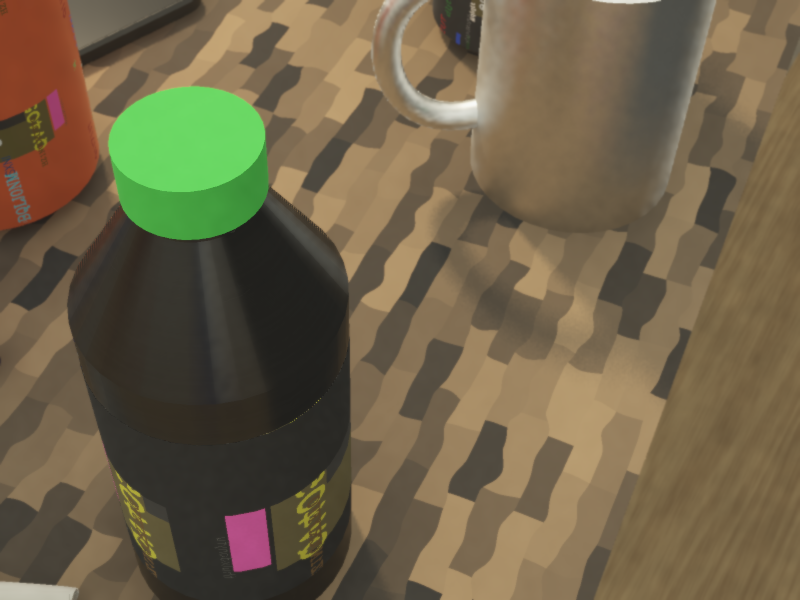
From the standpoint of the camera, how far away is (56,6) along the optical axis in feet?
1.255

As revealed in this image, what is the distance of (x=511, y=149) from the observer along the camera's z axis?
1.363 ft

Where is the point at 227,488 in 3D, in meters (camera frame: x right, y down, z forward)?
(-0.039, 0.043, 0.279)

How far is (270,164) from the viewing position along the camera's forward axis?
45.0cm

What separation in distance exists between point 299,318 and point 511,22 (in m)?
0.162

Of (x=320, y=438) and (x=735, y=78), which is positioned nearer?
(x=320, y=438)

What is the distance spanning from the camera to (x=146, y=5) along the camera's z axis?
495 mm

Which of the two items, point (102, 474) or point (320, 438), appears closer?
point (320, 438)

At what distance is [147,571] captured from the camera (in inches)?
13.01

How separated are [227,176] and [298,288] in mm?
35

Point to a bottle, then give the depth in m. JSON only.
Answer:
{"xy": [217, 358], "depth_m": 0.251}

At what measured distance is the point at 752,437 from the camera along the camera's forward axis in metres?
1.245

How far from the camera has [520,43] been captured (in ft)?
1.256

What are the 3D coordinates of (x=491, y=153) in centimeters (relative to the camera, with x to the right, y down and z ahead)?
(3.2, -5.1, 42.6)

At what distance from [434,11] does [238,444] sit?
0.276 metres

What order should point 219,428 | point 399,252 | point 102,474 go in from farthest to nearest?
1. point 399,252
2. point 102,474
3. point 219,428

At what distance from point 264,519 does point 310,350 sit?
0.178ft

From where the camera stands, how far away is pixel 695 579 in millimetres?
1141
